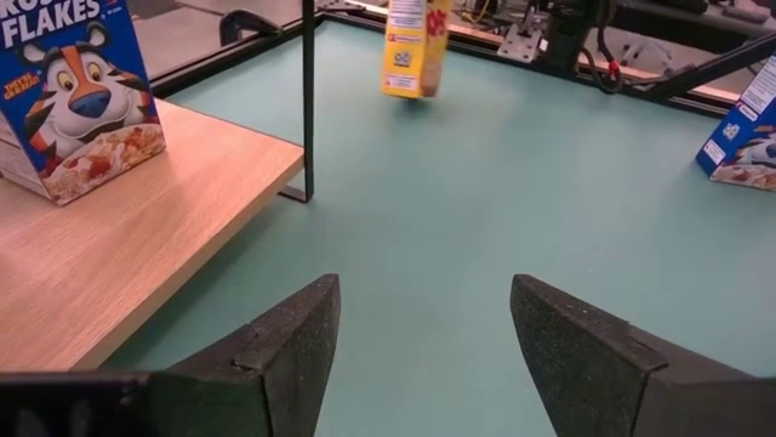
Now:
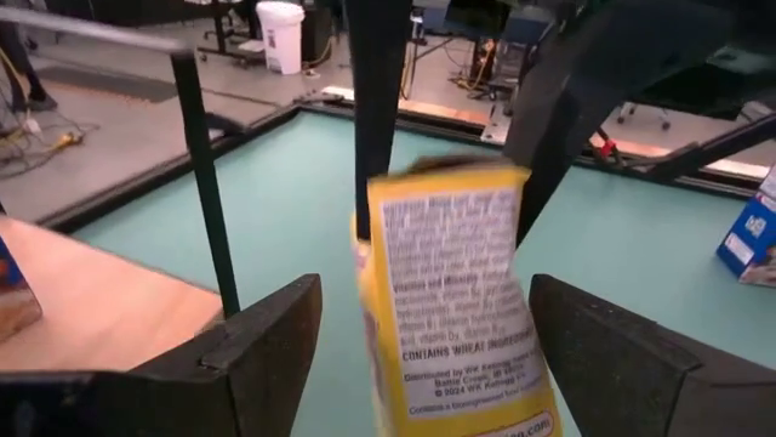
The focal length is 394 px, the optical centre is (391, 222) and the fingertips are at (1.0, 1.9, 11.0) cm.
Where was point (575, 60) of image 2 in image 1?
out of view
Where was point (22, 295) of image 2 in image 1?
[156, 127]
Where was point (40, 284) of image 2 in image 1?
[163, 124]
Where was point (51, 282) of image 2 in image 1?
[167, 125]
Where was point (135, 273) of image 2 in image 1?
[227, 127]
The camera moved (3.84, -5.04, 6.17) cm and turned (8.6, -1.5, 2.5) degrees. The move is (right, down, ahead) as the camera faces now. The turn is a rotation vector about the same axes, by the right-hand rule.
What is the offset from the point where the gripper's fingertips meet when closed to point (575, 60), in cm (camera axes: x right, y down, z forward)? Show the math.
Same point in image 1: out of view, so can't triangulate
Depth by eye ≈ 9.1 cm
Right of the camera = (x - centre x) * depth / focal length = (575 - 391) * 9.1 / 394 = 4.2 cm
Down from the camera = (y - centre y) * depth / focal length = (60 - 222) * 9.1 / 394 = -3.7 cm
Offset = (right, down, depth) - fingertips = (4.2, -3.7, 9.1) - (1.0, 1.9, 11.0) = (3.2, -5.6, -1.9) cm
Between the fingers? no
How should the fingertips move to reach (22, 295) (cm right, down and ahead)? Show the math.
Same point in image 1: (156, 127)
Lens distortion: small
Corrected for the turn = (156, 127) rotated by (-8.6, 1.5, -2.5) degrees = (172, 198)
Parallax in x = 172 - 22 = 150 px
Pixels from centre = 172 - 391 = -219 px
Depth = (focal length * move right - pixels from centre * move ahead) / parallax = (394 * 3.84 - (-219) * 6.17) / 150 = (1512.96 - (-1351.23)) / 150 = 2864.19 / 150 = 19.1 cm
Right of the camera ≈ -18.1 cm
Down from the camera ≈ 3.6 cm
Offset = (right, down, depth) - fingertips = (-18.1, 3.6, 19.1) - (1.0, 1.9, 11.0) = (-19.1, 1.7, 8.1) cm
Between the fingers? no
